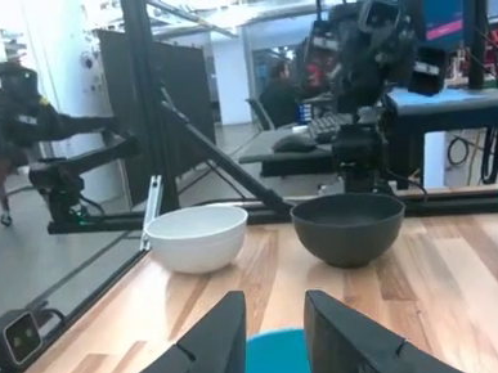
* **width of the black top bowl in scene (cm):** 13
